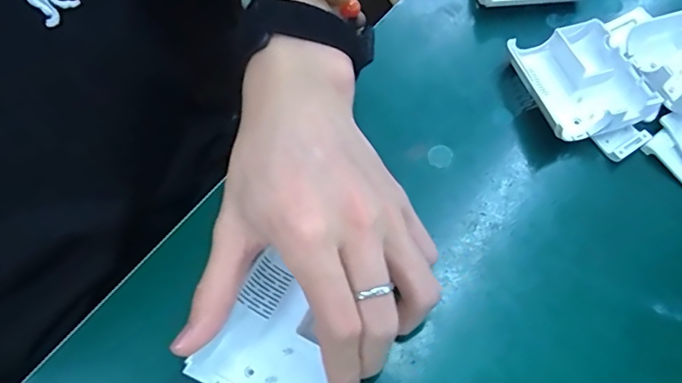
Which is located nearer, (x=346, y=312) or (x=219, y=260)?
(x=346, y=312)

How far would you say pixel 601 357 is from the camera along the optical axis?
0.788 feet

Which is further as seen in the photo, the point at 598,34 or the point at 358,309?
the point at 598,34

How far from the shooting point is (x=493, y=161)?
0.289 metres

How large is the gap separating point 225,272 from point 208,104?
12.9 cm

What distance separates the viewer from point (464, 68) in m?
0.323

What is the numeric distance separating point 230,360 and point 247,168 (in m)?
0.096

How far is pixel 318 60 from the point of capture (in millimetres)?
243

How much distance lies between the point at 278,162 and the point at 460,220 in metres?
0.122

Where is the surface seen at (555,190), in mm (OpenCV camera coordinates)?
(130, -1, 278)

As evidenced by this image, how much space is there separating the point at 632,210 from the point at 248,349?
0.753ft

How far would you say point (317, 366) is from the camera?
234 millimetres

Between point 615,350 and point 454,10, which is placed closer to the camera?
point 615,350

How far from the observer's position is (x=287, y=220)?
19.5 centimetres

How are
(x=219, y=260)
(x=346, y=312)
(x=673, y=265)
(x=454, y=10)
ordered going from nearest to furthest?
(x=346, y=312) → (x=219, y=260) → (x=673, y=265) → (x=454, y=10)

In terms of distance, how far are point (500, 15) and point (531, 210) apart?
0.503ft

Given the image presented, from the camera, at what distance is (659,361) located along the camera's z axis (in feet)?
0.776

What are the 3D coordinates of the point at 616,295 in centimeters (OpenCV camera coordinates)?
(15.2, 5.7, 24.8)

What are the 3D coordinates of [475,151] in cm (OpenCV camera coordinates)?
(8.4, -2.5, 29.2)

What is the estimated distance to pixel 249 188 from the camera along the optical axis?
213mm

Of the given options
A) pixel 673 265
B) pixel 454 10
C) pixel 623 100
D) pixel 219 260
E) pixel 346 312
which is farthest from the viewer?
pixel 454 10

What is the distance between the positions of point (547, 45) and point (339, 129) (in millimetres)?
176

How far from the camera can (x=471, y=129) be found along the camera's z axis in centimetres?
30.0
